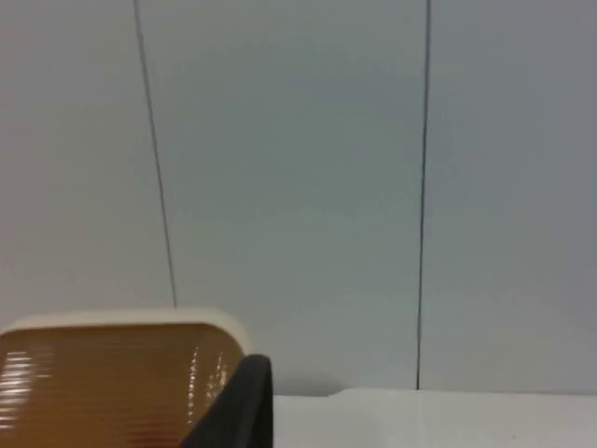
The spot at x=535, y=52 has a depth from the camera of 75 cm.
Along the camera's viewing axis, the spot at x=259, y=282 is 90 cm out.
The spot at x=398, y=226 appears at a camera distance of 85 cm.
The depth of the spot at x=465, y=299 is 88 cm.
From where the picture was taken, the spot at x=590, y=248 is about 83 cm away.
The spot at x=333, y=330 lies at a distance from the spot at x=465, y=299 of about 21 cm.
